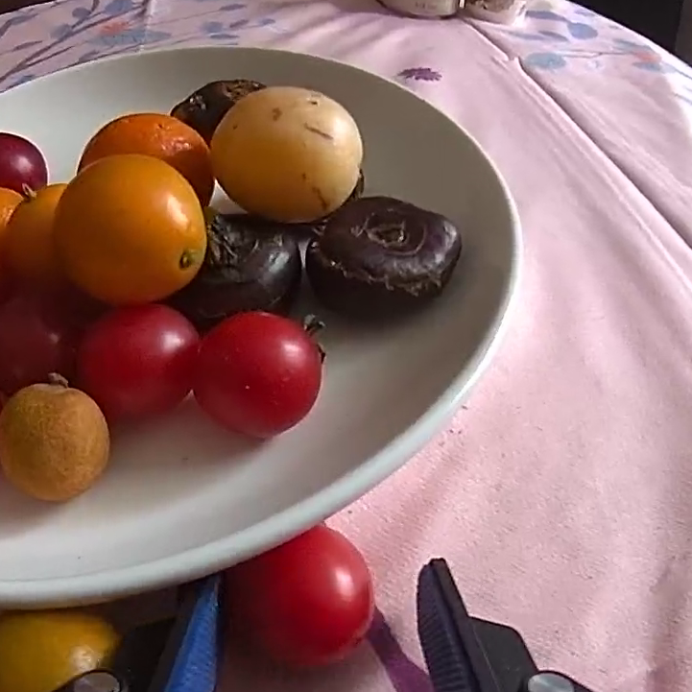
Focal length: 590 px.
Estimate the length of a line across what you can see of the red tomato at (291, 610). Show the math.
Real span: about 2.9 cm
Endpoints: (245, 634), (370, 571)
Span in the image = sqrt((370 - 245)^2 + (634 - 571)^2) = 140 px
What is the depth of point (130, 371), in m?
0.134
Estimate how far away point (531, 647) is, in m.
0.126
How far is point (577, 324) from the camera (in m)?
0.187
